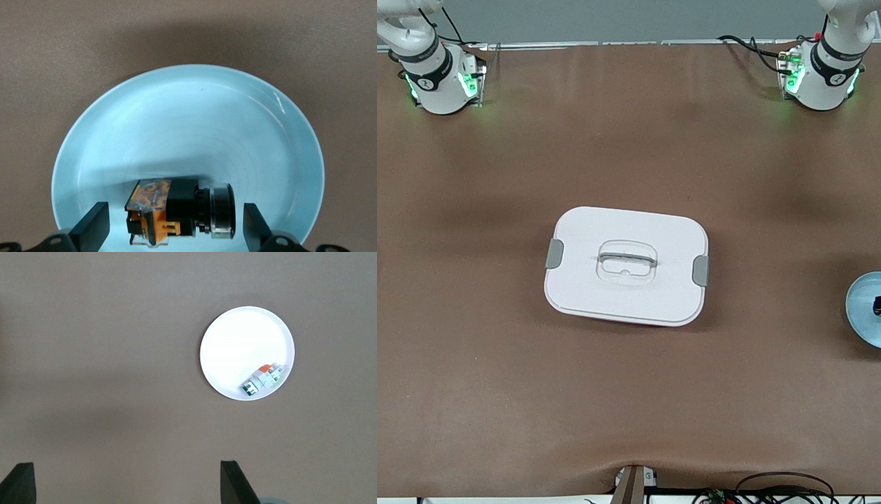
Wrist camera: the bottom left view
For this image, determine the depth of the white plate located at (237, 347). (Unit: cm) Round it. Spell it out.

sixty-three centimetres

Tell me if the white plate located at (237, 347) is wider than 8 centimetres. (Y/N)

Y

